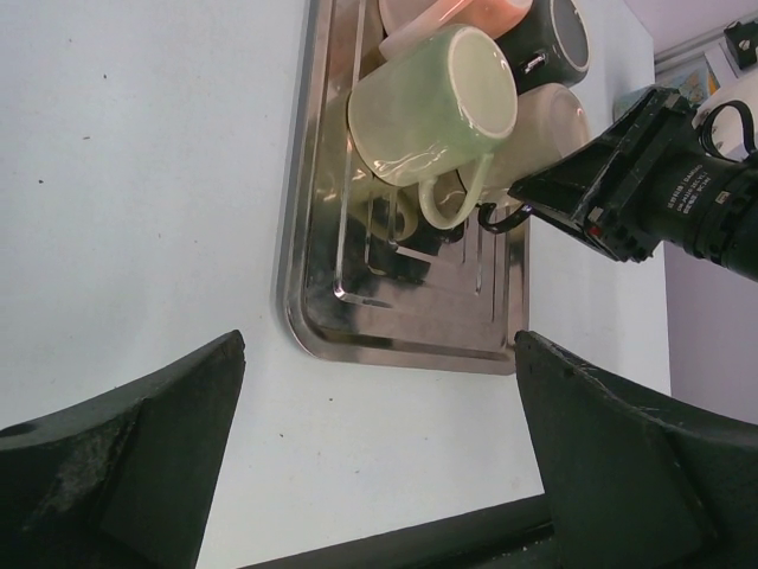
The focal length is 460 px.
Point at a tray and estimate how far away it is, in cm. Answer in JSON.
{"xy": [435, 299], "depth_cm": 37.0}
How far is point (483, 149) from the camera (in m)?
0.298
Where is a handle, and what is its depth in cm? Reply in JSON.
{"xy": [430, 210], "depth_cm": 35.5}
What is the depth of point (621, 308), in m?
0.603
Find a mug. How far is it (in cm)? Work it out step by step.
Location: (432, 112)
Edge pixels: (383, 179), (504, 58)
Size in pixels = √((504 - 383)² + (179 - 58)²) = 171 px
Actual size ≈ 11.3 cm
Depth = focal length · actual size / size in pixels = 460 · 11.3 / 171 = 30.4 cm
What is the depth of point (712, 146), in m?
0.297
